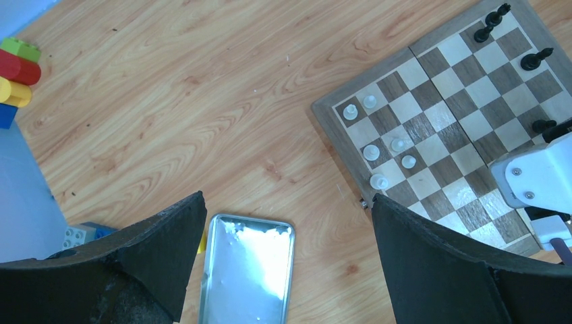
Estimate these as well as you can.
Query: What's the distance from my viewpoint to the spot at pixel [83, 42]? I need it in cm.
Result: 45.9 centimetres or so.
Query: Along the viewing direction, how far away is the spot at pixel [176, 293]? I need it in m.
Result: 0.111 metres or so.
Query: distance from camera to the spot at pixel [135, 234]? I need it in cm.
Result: 9.0 centimetres.
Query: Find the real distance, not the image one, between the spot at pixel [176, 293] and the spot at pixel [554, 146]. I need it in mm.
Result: Straight line: 259 millimetres.
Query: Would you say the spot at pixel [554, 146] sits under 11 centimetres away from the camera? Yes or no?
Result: No
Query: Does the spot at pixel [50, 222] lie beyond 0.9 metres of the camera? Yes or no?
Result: No
